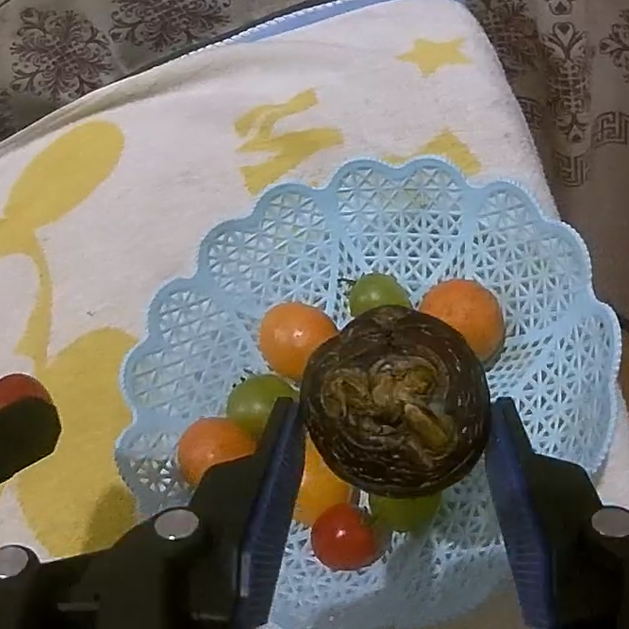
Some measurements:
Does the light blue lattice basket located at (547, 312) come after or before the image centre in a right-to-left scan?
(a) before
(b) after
a
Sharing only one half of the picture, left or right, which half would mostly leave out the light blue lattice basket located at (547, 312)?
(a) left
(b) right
a
